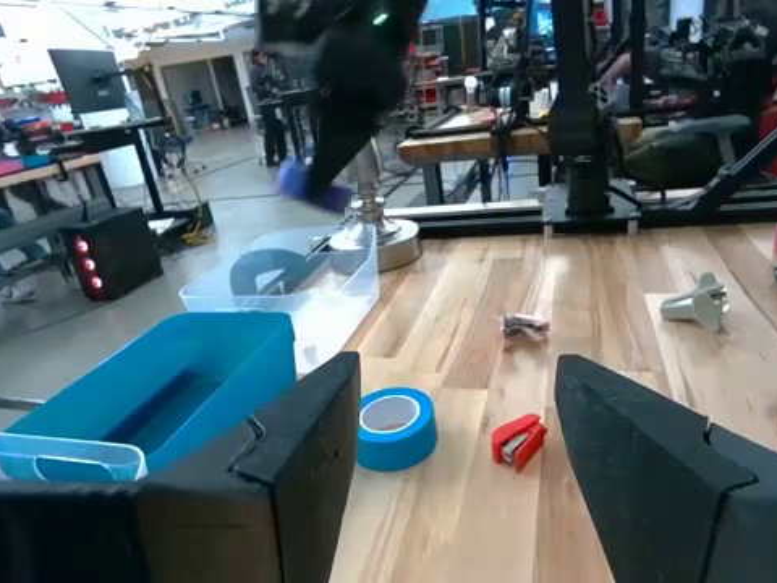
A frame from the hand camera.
Query: The blue tape roll at pixel 397,410, relative to the gripper: left side or right side?
Result: Left
Query: How far do you have to raise or lower the gripper, in its own frame, to point straight at the blue tape roll at pixel 397,410? A rough figure will do.
Result: 15 cm down
Query: Along the gripper's pointing direction, would the blue tape roll at pixel 397,410 lie beyond a 50 cm advance? True or false?
Result: False
